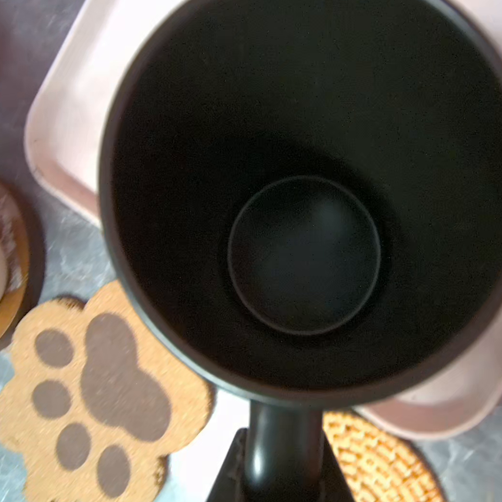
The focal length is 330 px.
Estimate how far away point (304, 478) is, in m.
0.068
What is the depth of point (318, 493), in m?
0.068
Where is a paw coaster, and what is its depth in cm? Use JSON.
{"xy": [101, 403], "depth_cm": 17.3}
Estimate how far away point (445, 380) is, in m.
0.148
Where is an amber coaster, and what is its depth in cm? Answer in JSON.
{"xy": [395, 490], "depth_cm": 14.7}
